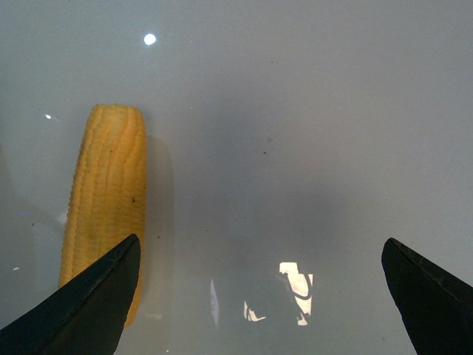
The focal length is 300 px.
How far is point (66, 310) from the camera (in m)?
0.067
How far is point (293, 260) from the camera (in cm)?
22.9
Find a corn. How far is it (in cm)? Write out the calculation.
Pixel: (107, 203)
Edge pixels: (71, 194), (144, 200)
Span in pixels = √((144 − 71)² + (200 − 194)²) = 73 px
Real span ≈ 4.7 cm
Depth = focal length × real span ÷ span in pixels = 300 × 4.7 ÷ 73 = 19.3 cm
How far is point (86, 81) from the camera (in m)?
0.253
